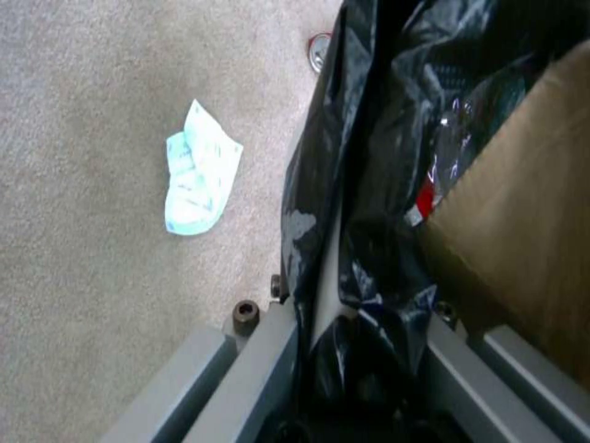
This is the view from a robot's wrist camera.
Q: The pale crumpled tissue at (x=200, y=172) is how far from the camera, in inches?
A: Roughly 15.4in.
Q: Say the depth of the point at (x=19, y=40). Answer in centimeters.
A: Looks like 26.8cm.
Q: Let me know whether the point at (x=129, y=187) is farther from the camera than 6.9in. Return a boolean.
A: true
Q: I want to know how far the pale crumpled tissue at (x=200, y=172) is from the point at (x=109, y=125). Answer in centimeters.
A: I get 10.8cm.
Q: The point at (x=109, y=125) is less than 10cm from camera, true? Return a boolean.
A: false
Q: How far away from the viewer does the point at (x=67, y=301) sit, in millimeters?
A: 302mm.
